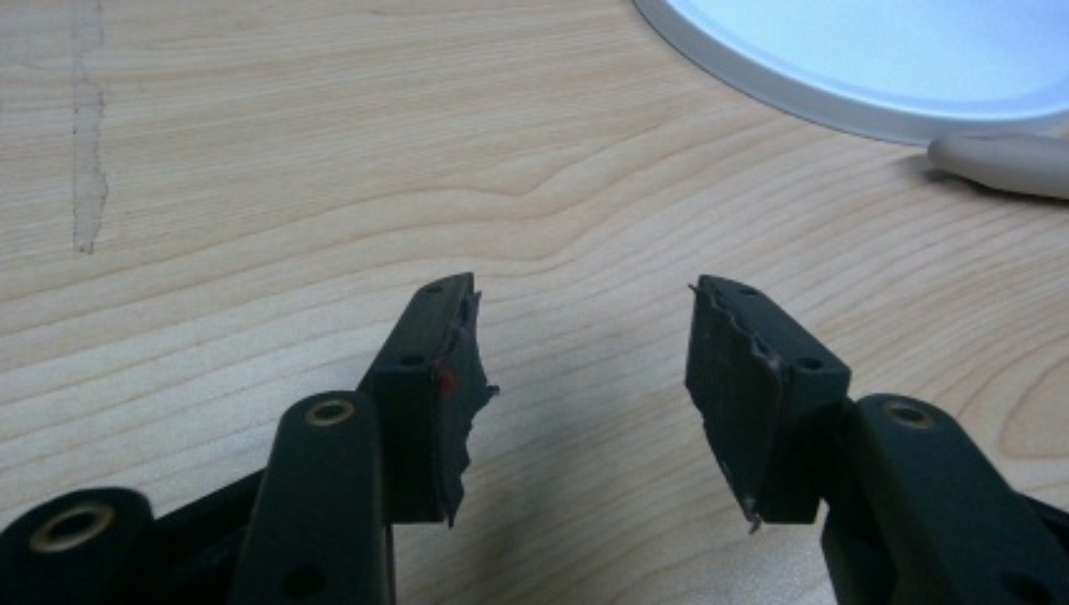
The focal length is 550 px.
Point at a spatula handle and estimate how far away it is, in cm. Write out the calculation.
Pixel: (1007, 160)
Edges: (997, 188), (1001, 135)
Apparent span = sqrt((1001 - 997)^2 + (188 - 135)^2) = 53 px
True span ≈ 1.7 cm
Distance from the camera = focal length * true span / apparent span = 550 * 1.7 / 53 = 17.6 cm
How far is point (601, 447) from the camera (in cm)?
13.1
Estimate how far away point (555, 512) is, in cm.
12.3
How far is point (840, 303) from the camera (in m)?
0.16
